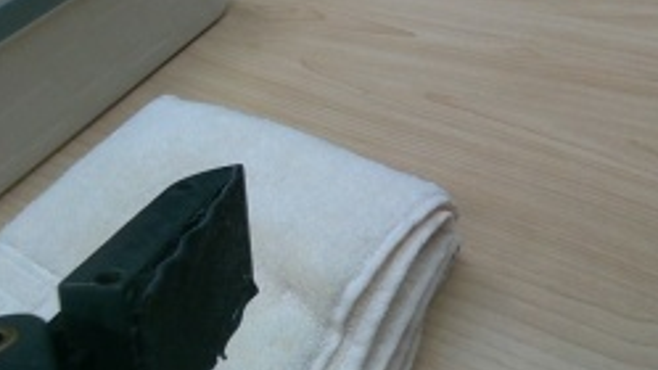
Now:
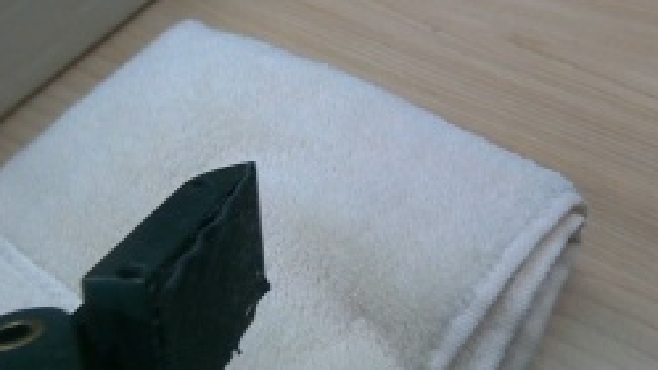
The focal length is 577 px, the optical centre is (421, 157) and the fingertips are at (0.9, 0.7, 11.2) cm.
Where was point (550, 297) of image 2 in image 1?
[429, 273]
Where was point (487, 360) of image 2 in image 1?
[375, 312]
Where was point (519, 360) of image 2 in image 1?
[404, 316]
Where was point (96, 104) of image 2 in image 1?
[94, 158]
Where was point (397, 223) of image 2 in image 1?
[313, 223]
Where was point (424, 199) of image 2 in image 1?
[333, 206]
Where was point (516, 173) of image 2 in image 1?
[401, 184]
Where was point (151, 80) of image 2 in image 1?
[136, 138]
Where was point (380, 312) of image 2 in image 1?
[299, 283]
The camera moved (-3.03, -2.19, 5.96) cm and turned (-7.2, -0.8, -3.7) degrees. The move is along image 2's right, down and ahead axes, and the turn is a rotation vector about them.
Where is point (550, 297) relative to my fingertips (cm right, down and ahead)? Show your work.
Same point in image 1: (429, 273)
Lens distortion: small
With the camera's turn undone = (429, 273) rotated by (7.2, 0.8, 3.7) degrees = (432, 200)
Shift in x = 432 - 550 = -118 px
Pixels from centre = 432 - 421 = 11 px
Depth = (focal length * move right - pixels from centre * move ahead) / shift = (577 * (-3.03) - 11 * 5.96) / (-118) = (-1748.31 - 65.56) / (-118) = -1813.87 / (-118) = 15.4 cm
Right of the camera = (x - centre x) * depth / focal length = (550 - 421) * 15.4 / 577 = 3.4 cm
Down from the camera = (y - centre y) * depth / focal length = (297 - 157) * 15.4 / 577 = 3.7 cm
From the fingertips = (right, down, depth) - fingertips = (3.4, 3.7, 15.4) - (0.9, 0.7, 11.2) = (2.5, 3.0, 4.2) cm
Between the fingers? no
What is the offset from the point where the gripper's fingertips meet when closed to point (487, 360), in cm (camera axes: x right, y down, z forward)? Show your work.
Same point in image 1: (375, 312)
Lens distortion: small
With the camera's turn undone = (375, 312) rotated by (7.2, 0.8, 3.7) degrees = (377, 233)
Shift in y = 233 - 360 = -127 px
Pixels from centre = 233 - 157 = 76 px
Depth = (focal length * move down - pixels from centre * move ahead) / shift = (577 * (-2.19) - 76 * 5.96) / (-127) = (-1263.63 - 452.96) / (-127) = -1716.59 / (-127) = 13.5 cm
Right of the camera = (x - centre x) * depth / focal length = (487 - 421) * 13.5 / 577 = 1.5 cm
Down from the camera = (y - centre y) * depth / focal length = (360 - 157) * 13.5 / 577 = 4.7 cm
From the fingertips = (right, down, depth) - fingertips = (1.5, 4.7, 13.5) - (0.9, 0.7, 11.2) = (0.6, 4.0, 2.3) cm
Between the fingers? no
